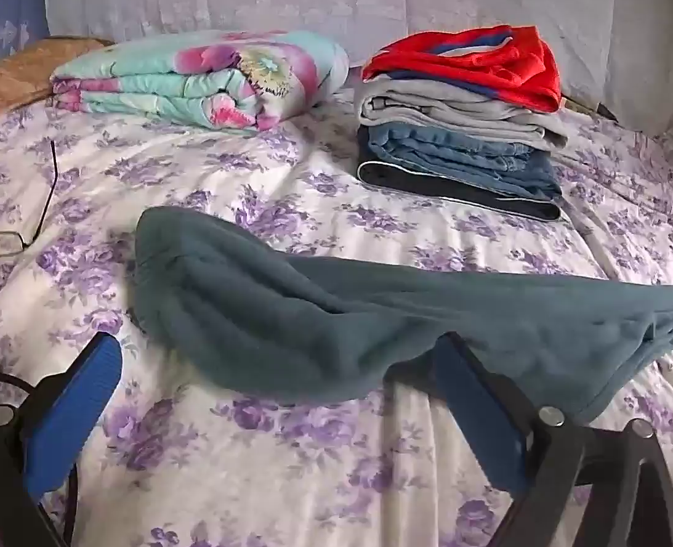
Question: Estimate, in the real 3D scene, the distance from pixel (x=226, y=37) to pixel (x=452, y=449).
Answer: ~70.5 centimeters

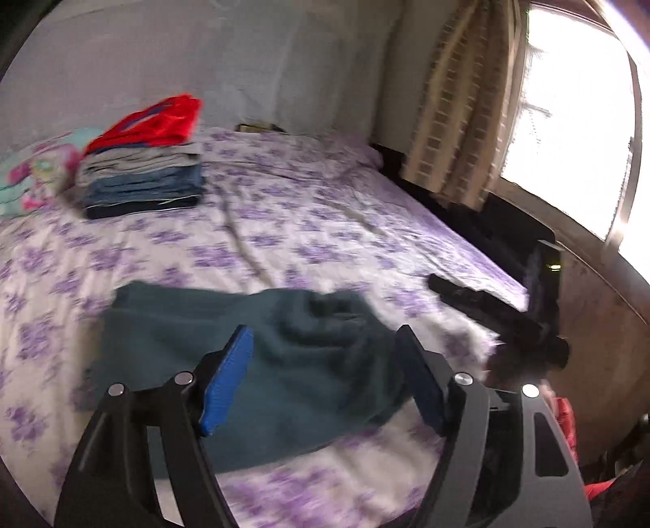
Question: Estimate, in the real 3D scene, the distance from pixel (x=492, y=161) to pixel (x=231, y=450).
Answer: ~86.0 centimeters

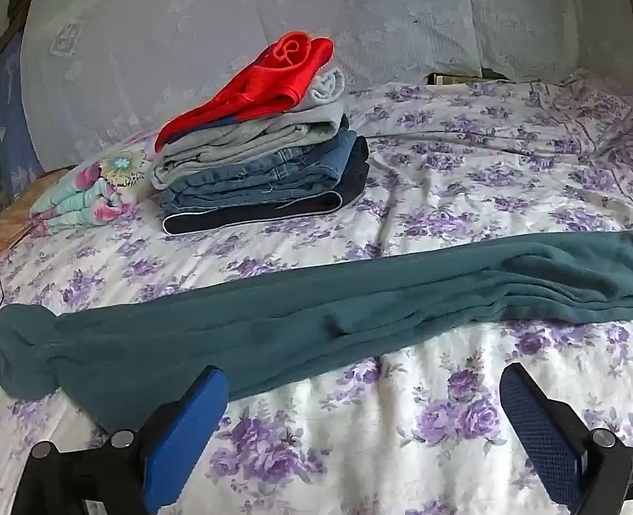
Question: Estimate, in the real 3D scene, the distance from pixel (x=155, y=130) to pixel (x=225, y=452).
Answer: ~72.5 centimeters

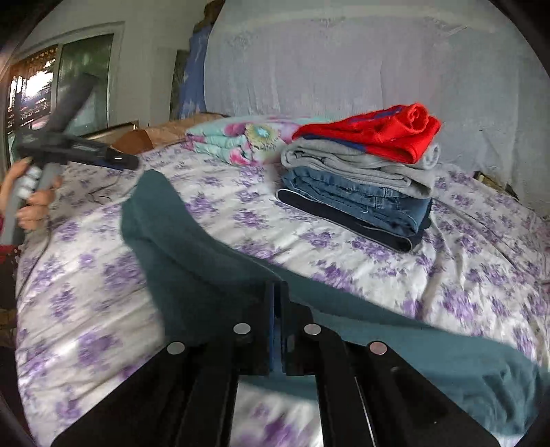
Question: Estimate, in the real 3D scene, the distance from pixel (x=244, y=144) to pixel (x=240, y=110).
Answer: ~66.3 centimeters

